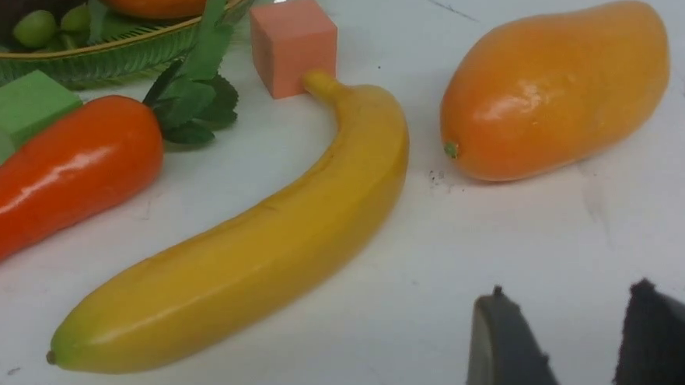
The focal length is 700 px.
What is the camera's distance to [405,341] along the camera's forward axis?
25.5 centimetres

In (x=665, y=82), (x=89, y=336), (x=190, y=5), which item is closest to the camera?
(x=89, y=336)

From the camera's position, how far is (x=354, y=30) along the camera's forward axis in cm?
40.5

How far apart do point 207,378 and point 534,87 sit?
0.521ft

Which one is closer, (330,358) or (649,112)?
(330,358)

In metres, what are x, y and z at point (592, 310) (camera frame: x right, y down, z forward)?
(0.092, 0.043, 0.268)

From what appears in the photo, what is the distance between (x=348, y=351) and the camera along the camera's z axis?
0.824 feet

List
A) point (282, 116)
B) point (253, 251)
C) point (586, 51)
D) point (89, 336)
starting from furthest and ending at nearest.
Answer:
point (282, 116)
point (586, 51)
point (253, 251)
point (89, 336)

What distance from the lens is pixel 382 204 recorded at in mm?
266

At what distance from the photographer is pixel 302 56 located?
33.9cm

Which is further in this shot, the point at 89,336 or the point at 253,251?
the point at 253,251

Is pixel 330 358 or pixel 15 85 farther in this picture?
pixel 15 85

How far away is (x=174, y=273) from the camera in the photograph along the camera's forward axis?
21.8 centimetres

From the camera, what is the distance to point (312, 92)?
1.124 ft

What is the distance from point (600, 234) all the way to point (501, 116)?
0.226ft

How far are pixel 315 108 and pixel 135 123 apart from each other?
0.107 metres

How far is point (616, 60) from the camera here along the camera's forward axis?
0.940ft

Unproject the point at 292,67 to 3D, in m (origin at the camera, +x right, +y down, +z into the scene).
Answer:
(-0.024, -0.061, 0.342)

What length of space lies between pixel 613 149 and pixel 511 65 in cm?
9.1

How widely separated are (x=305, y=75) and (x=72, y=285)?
150mm

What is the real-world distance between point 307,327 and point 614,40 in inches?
6.60

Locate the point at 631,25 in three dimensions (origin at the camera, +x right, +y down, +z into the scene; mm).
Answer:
(120, -70, 302)

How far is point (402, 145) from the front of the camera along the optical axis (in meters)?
0.284
